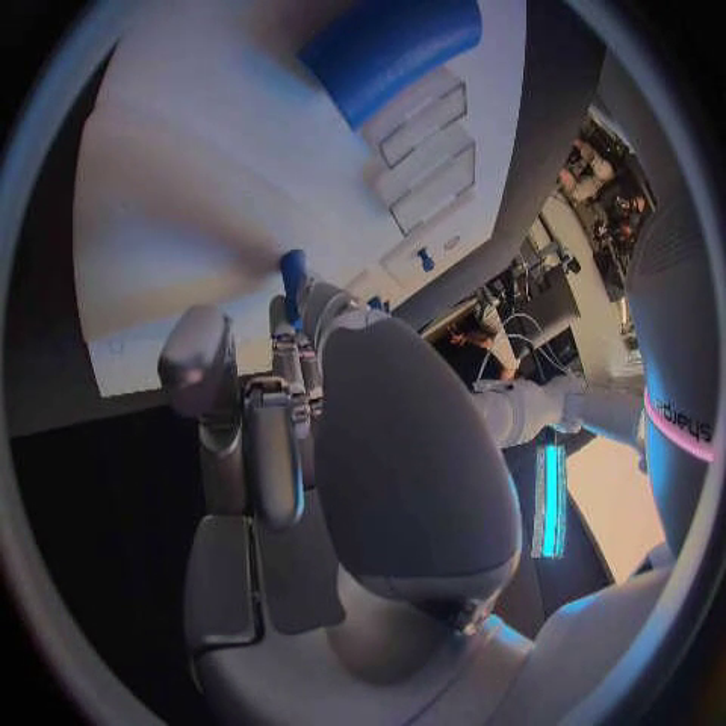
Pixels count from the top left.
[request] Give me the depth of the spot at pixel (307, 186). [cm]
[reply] 9.4 centimeters.
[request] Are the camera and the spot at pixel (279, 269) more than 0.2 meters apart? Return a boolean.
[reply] False
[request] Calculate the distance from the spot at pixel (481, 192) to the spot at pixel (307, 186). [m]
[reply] 0.180 meters.
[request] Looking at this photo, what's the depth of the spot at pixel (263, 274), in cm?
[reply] 12.9 centimeters.
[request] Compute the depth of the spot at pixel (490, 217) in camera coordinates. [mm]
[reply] 213 millimeters.
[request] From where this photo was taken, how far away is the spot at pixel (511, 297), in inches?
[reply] 27.5 inches.
